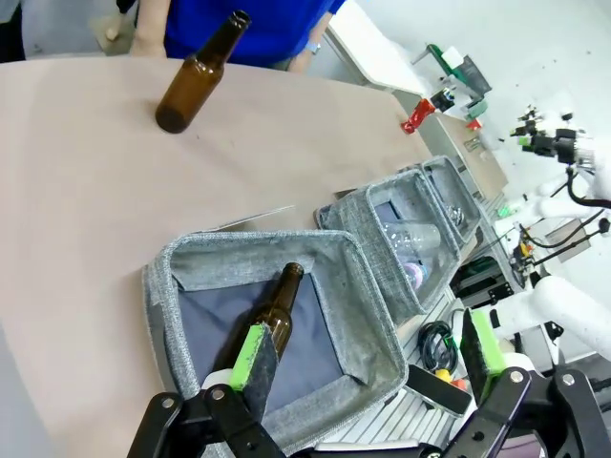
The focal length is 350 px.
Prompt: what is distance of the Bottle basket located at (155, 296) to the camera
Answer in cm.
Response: 30.2cm

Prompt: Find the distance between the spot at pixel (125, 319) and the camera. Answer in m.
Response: 0.310m

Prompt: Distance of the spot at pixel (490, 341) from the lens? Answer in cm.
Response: 10.7cm

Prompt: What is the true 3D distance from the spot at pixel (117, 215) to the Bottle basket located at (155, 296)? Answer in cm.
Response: 11.4cm

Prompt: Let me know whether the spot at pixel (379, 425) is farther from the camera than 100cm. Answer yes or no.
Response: no

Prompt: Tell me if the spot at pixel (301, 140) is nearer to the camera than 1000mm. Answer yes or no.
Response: yes

